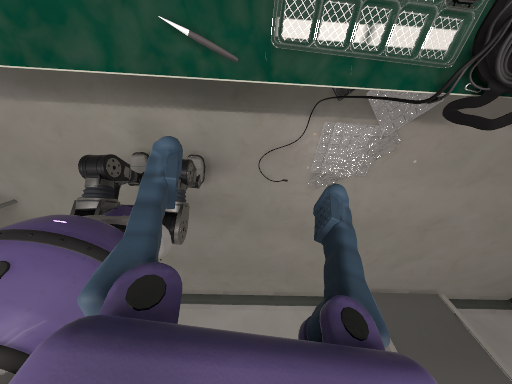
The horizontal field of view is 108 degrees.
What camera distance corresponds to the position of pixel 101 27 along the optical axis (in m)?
0.280

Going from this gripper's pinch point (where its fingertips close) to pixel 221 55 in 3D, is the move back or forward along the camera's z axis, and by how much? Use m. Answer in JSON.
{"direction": "forward", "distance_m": 0.164}

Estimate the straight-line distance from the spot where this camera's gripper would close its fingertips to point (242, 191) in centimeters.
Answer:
118.4

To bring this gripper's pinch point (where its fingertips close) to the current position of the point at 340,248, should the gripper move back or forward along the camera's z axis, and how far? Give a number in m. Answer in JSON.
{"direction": "back", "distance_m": 0.043}

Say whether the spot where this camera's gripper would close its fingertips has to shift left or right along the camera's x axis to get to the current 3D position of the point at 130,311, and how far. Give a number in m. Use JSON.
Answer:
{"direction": "left", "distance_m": 0.030}

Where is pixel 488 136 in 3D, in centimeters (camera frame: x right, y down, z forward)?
(140.5, -33.5, 112.8)

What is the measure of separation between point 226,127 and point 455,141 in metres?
1.395

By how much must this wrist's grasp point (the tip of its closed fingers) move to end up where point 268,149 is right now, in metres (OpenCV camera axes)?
(0.078, -0.253, 1.021)

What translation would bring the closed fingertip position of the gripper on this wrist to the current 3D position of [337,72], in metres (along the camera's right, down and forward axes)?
(0.138, -0.190, 0.178)

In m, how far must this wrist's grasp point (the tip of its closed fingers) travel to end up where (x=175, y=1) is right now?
0.314

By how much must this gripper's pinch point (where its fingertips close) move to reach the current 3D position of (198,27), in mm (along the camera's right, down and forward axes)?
(-86, -238, 146)

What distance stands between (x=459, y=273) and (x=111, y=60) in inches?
114.39

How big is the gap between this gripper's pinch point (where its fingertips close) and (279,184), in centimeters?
116.6

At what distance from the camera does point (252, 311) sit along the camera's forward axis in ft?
6.157

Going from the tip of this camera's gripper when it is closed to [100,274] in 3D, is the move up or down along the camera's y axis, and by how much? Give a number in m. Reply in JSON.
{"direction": "down", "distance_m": 0.033}

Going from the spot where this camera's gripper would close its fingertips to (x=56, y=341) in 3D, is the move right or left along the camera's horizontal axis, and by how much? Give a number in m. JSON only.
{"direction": "left", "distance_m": 0.033}

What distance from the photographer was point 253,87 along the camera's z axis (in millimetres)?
979

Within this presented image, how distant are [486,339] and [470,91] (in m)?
2.807

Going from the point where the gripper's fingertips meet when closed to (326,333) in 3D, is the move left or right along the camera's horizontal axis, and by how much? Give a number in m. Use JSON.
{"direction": "right", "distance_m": 0.023}

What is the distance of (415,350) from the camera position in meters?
1.576
